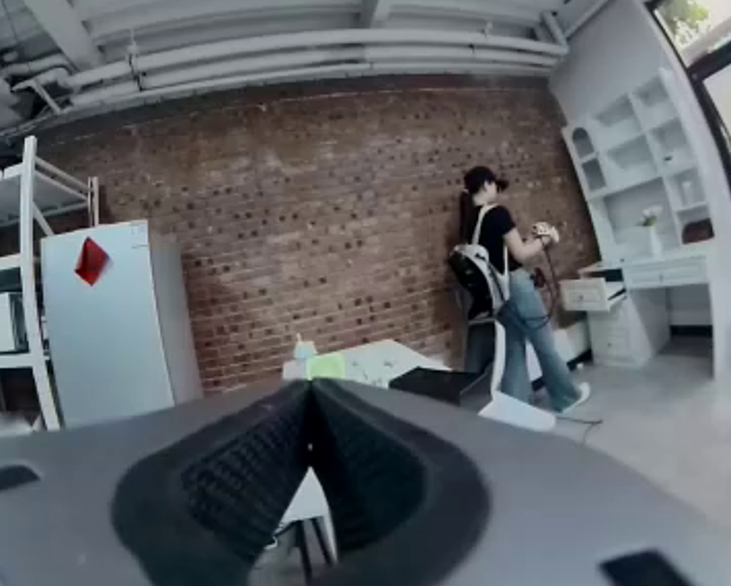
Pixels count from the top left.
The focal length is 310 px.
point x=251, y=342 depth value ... 176 centimetres
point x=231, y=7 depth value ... 129 centimetres
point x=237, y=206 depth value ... 171 centimetres
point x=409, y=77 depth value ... 204 centimetres
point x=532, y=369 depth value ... 232 centimetres
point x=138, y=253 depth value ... 104 centimetres
